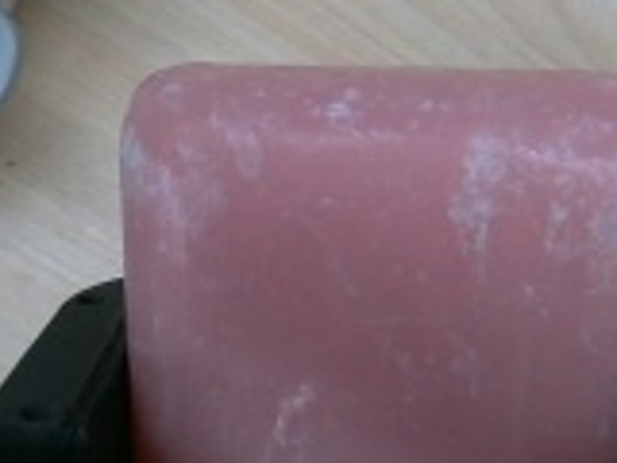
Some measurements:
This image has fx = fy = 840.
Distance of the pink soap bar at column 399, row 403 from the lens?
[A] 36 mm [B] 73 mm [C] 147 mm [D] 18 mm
[B]
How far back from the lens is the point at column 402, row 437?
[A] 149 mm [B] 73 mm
[B]
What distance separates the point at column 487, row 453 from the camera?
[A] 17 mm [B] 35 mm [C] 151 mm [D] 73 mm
[D]
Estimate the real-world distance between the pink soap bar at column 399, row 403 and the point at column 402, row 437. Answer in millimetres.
3 mm
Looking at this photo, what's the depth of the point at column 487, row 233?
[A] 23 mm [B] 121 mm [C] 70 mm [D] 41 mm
[C]
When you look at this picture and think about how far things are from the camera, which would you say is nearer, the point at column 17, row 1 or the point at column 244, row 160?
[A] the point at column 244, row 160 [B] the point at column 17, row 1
[A]
